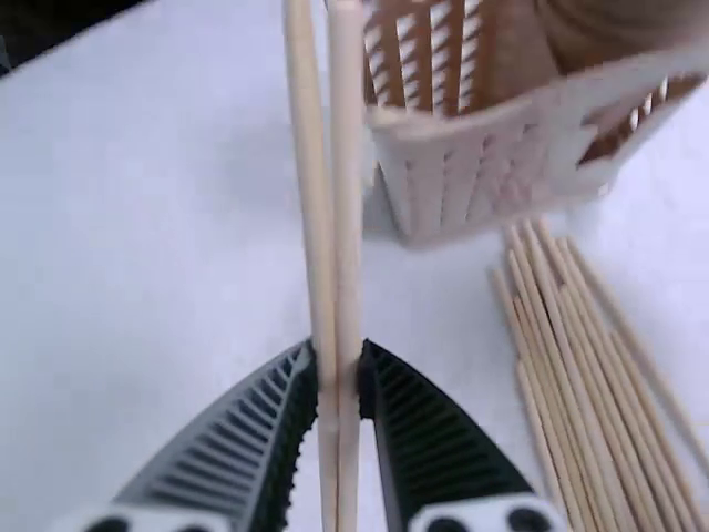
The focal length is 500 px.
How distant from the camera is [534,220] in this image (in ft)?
1.028

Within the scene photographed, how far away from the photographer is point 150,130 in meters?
0.409

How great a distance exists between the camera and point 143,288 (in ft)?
1.242

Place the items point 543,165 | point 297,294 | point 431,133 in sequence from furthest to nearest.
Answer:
point 297,294 → point 543,165 → point 431,133

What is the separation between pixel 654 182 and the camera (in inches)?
11.80

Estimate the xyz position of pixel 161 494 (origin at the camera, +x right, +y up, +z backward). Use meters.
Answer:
(-0.031, -0.036, -0.082)

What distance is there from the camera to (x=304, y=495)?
317 mm

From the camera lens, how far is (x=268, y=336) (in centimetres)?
35.0

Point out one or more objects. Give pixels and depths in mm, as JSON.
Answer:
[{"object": "beige basket", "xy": [499, 166], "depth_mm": 241}]

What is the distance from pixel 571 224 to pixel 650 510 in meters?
0.163

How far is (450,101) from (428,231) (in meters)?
0.087

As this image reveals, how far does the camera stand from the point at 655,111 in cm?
22.9

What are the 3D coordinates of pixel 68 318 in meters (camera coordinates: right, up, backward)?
(-0.219, -0.036, -0.386)

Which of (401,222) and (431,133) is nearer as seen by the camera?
(431,133)

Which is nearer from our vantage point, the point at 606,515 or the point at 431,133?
the point at 431,133

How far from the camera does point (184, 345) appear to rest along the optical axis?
0.362m

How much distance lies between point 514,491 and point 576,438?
0.228 m

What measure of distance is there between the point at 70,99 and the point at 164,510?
45.2cm
